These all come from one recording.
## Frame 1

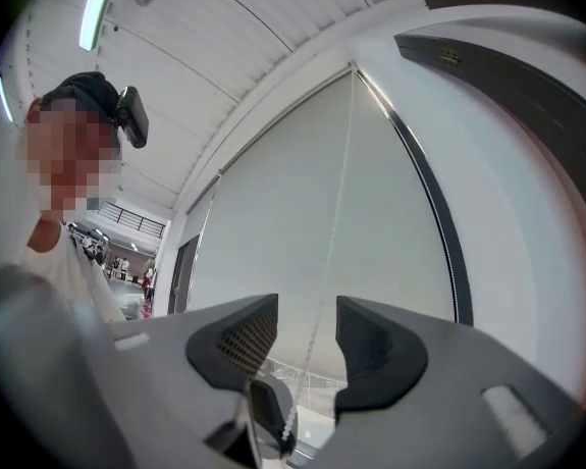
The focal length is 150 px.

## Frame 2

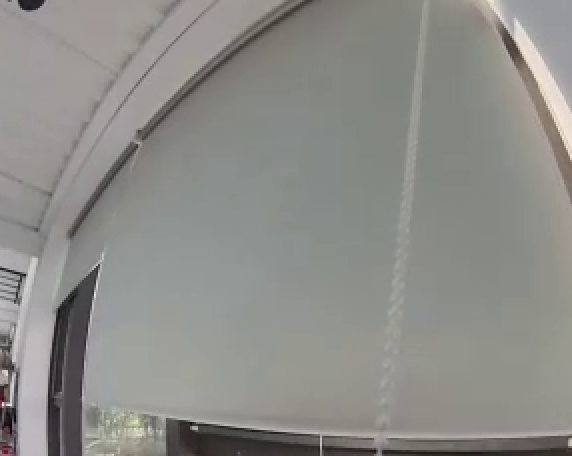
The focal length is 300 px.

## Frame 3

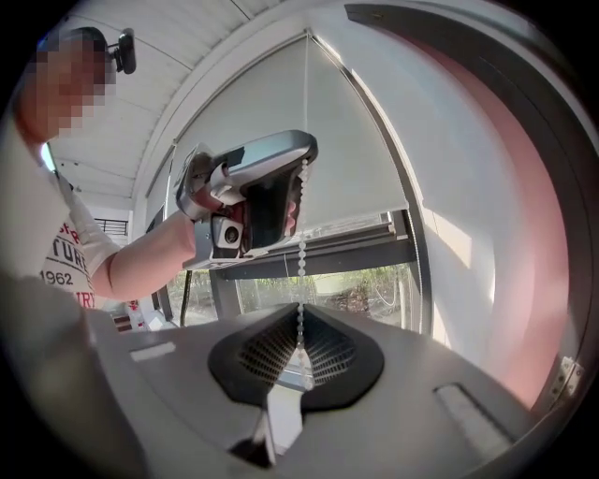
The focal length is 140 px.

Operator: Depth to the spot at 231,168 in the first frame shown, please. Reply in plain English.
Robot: The distance from the camera to the spot at 231,168 in the first frame shown is 143.1 centimeters.
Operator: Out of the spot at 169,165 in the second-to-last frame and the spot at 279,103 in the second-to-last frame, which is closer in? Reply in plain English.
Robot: Of the spot at 169,165 in the second-to-last frame and the spot at 279,103 in the second-to-last frame, the camera is closer to the spot at 279,103 in the second-to-last frame.
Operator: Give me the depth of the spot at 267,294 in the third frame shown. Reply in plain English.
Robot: The image puts the spot at 267,294 in the third frame shown at a depth of 66.9 centimeters.
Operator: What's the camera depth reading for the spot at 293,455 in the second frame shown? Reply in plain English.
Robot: Looking through the camera, the spot at 293,455 in the second frame shown is about 45.5 centimeters away.
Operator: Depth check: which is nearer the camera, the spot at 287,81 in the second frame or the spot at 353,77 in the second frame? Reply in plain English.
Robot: Of the spot at 287,81 in the second frame and the spot at 353,77 in the second frame, the one in front from the camera's view is the spot at 353,77 in the second frame.
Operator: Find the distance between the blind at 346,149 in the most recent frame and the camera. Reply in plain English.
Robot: The camera is separated from the blind at 346,149 in the most recent frame by 37.9 centimeters.
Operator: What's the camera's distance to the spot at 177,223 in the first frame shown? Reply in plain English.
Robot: The distance from the camera to the spot at 177,223 in the first frame shown is 265.5 centimeters.
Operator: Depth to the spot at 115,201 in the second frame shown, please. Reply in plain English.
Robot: The camera is separated from the spot at 115,201 in the second frame shown by 180.5 centimeters.
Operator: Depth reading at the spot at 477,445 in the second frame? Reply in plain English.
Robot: From the lens, the spot at 477,445 in the second frame is about 26.5 centimeters away.
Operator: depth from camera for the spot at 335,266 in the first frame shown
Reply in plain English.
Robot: The z-distance from the camera to the spot at 335,266 in the first frame shown is 42.2 centimeters.
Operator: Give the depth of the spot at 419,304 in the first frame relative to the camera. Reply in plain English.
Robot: The distance from the camera to the spot at 419,304 in the first frame is 25.5 centimeters.
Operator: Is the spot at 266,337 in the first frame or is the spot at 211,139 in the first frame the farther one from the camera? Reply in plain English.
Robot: Given the spot at 266,337 in the first frame and the spot at 211,139 in the first frame, the farther one from the lens is the spot at 211,139 in the first frame.
